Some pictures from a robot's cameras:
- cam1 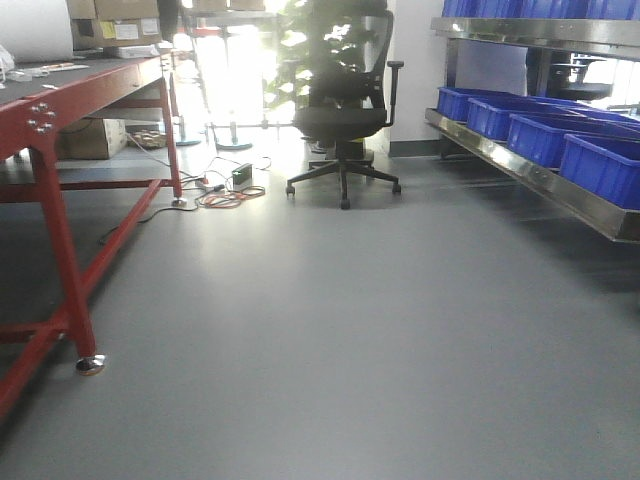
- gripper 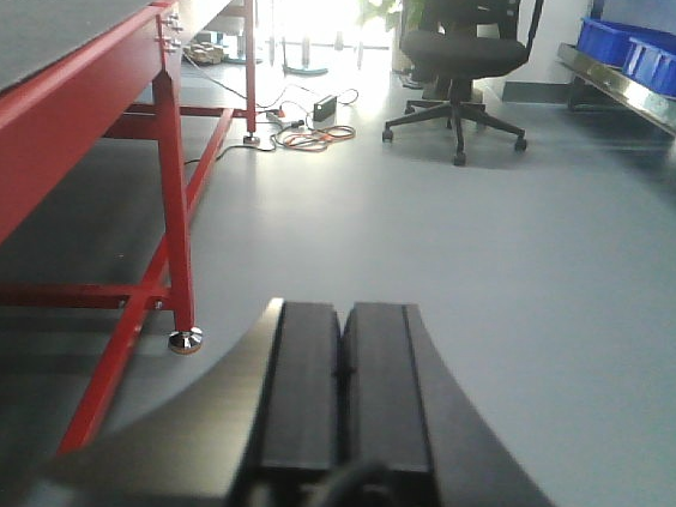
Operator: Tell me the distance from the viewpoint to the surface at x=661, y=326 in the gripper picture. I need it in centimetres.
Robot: approx. 161 centimetres
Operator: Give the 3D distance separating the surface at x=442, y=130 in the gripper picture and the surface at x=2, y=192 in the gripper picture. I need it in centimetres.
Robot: approx. 250 centimetres
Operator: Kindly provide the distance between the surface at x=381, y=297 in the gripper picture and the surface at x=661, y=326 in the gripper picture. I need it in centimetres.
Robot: approx. 74 centimetres
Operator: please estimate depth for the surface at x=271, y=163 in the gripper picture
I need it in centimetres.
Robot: approx. 236 centimetres
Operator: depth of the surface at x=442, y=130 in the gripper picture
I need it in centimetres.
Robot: approx. 280 centimetres
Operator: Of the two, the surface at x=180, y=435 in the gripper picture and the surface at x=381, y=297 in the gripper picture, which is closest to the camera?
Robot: the surface at x=180, y=435 in the gripper picture
